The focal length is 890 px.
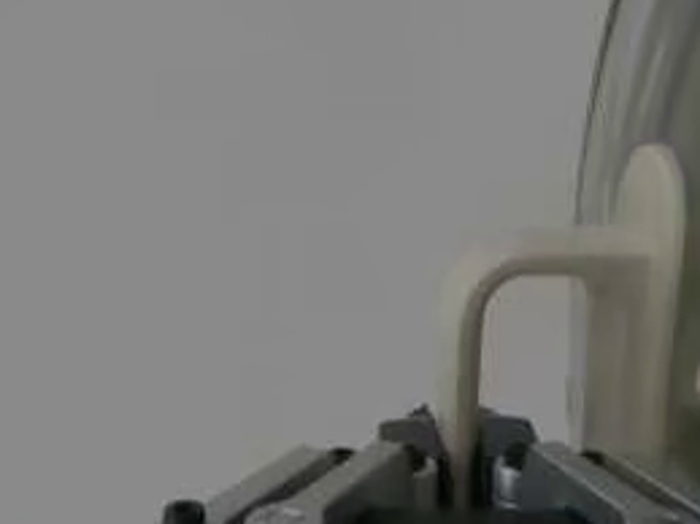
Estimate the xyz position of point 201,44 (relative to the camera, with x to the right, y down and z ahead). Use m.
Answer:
(-0.074, -0.110, 0.449)

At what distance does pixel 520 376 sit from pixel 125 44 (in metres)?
0.273

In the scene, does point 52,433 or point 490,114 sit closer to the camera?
point 490,114

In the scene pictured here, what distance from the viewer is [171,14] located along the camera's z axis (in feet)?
1.464

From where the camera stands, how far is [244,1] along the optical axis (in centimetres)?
44.5

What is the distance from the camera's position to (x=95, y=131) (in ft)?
1.508

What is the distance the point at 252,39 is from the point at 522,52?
0.139 meters

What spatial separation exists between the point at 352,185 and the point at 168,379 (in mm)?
144

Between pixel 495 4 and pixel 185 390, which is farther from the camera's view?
pixel 185 390

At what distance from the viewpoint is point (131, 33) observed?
0.448 metres

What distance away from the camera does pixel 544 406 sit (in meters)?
0.498

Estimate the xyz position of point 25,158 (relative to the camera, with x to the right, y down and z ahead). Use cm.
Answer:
(-16.4, -5.3, 46.3)

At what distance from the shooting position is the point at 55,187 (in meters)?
0.466

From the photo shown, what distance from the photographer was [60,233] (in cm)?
47.1

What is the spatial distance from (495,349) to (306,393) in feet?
0.349

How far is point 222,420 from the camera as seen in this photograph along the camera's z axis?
0.495 metres

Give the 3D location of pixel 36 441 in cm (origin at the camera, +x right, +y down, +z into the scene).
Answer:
(-16.7, 9.6, 49.8)

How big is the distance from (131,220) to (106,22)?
0.329 feet

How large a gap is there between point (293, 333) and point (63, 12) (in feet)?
0.660

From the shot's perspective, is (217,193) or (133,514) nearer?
(217,193)

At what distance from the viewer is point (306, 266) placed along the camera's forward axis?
1.563ft
